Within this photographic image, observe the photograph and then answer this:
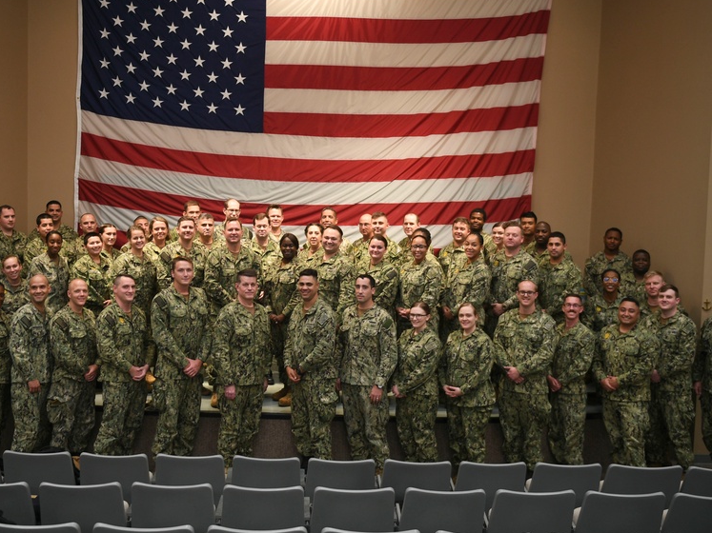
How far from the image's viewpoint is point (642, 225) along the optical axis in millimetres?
8623

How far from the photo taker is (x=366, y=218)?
8127 mm

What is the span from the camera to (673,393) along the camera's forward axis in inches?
269

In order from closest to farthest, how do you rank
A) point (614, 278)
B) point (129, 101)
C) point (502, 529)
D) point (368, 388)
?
point (502, 529)
point (368, 388)
point (614, 278)
point (129, 101)

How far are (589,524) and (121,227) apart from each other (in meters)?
7.09

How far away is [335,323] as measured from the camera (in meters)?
6.20

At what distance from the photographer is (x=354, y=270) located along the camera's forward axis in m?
7.15

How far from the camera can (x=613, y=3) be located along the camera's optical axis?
9626mm

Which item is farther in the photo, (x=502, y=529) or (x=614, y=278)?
(x=614, y=278)

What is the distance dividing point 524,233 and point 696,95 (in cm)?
216

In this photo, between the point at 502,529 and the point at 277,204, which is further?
the point at 277,204

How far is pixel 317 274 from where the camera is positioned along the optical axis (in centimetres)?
673

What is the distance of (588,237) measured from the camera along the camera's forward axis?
33.3 ft

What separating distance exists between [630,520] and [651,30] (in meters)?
6.27

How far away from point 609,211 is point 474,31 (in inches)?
111

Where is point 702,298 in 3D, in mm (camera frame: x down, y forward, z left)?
(307, 7461, -3336)

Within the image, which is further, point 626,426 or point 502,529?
point 626,426

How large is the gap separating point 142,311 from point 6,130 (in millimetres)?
4017

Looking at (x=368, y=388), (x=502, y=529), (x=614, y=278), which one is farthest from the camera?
(x=614, y=278)

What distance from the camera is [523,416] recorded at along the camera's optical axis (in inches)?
256

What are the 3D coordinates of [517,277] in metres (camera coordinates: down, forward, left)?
(0.10, 7.12, -1.49)

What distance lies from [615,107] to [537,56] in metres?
1.17

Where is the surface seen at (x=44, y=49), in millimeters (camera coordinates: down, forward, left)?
(-2775, 9467, 3987)
